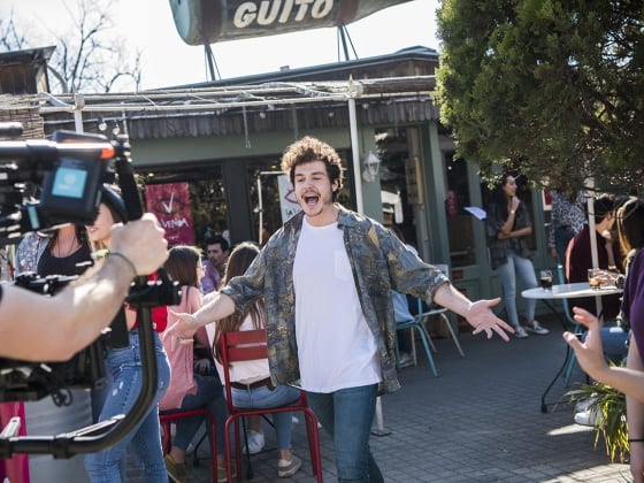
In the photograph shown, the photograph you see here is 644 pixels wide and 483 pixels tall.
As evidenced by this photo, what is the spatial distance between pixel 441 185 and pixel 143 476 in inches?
309

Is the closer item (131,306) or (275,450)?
(131,306)

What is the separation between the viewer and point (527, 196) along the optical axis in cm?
1248

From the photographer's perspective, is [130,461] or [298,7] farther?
[298,7]

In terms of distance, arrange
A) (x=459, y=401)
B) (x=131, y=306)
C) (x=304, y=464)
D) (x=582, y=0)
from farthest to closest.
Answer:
(x=459, y=401)
(x=304, y=464)
(x=582, y=0)
(x=131, y=306)

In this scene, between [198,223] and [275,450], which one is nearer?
[275,450]

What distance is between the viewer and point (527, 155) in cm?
479

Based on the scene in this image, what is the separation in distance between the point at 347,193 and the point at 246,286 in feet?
22.9

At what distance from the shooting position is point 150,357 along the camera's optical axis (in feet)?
6.86

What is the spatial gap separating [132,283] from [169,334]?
6.85 ft

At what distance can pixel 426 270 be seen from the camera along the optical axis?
432 cm

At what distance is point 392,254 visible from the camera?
4397 millimetres

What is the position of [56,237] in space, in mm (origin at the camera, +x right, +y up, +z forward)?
(-1393, 21, 4513)

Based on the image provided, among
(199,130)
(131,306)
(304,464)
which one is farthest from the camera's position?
(199,130)

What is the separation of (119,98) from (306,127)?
398 centimetres

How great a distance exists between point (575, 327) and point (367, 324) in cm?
455

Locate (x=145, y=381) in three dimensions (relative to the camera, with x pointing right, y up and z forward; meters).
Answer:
(-0.43, -0.34, 2.08)

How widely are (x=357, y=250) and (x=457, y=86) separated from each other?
1.20 meters

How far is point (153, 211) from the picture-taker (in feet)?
34.8

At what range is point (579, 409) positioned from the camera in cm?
620

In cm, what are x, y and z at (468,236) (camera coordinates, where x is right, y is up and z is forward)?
(203, 7, 1200)

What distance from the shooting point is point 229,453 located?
5561 mm

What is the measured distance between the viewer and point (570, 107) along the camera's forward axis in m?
4.36
